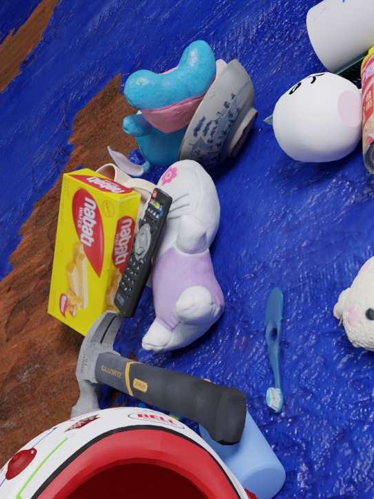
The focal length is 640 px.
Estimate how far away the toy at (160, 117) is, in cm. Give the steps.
Opposite edges: (199, 40), (129, 174)
Physical size across the view ≈ 20.2 cm
Apparent size = √((199 - 129)² + (174 - 40)²) = 151 px
Depth = focal length · physical size / apparent size = 640 · 20.2 / 151 = 85.6 cm
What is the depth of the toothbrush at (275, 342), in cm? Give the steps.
Opposite edges: (275, 287), (274, 412)
Physical size across the view ≈ 11.8 cm
Apparent size = √((275 - 274)² + (412 - 287)²) = 125 px
Depth = focal length · physical size / apparent size = 640 · 11.8 / 125 = 60.4 cm
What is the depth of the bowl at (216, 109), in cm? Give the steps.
Opposite edges: (236, 60), (183, 159)
Physical size across the view ≈ 14.1 cm
Apparent size = √((236 - 183)² + (159 - 60)²) = 112 px
Depth = focal length · physical size / apparent size = 640 · 14.1 / 112 = 80.6 cm
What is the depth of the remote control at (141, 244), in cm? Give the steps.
Opposite edges: (162, 191), (122, 316)
Physical size across the view ≈ 14.3 cm
Apparent size = √((162 - 122)² + (316 - 191)²) = 131 px
Depth = focal length · physical size / apparent size = 640 · 14.3 / 131 = 69.9 cm
